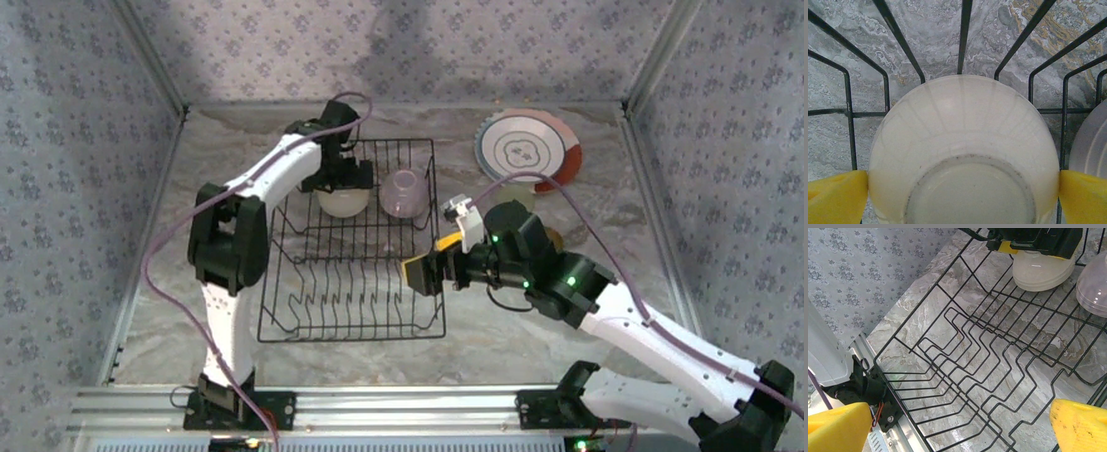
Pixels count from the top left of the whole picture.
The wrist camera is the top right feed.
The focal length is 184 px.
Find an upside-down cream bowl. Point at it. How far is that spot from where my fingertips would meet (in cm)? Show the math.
Where the fingertips would meet: pixel (962, 181), depth ≈ 9.3 cm
Upside-down cream bowl: pixel (964, 149), depth ≈ 6.9 cm
Forward = object depth - fingertip depth = 6.9 - 9.3 = -2.4 cm
Right of the fingertips ≈ 0.1 cm
Down from the fingertips ≈ -2.1 cm
Straight-line distance = √(forward² + right² + down²) = √((-2.4)² + 0.1² + (-2.1)²) = 3.2 cm
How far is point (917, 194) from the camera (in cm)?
6.9
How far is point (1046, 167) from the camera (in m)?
0.080
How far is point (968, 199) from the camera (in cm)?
7.1
